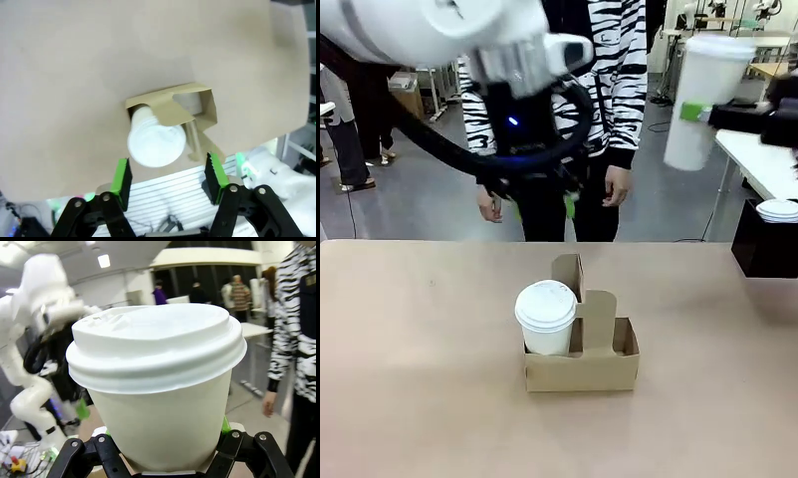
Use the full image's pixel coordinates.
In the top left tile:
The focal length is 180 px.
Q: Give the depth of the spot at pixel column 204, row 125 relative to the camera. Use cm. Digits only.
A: 41.0
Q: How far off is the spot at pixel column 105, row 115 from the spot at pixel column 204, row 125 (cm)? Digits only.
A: 23.7
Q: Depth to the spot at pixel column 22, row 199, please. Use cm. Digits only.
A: 44.7
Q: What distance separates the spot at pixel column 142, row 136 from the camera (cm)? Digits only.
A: 26.1
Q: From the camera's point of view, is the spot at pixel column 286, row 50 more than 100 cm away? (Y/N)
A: N
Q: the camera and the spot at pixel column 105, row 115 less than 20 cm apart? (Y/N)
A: N
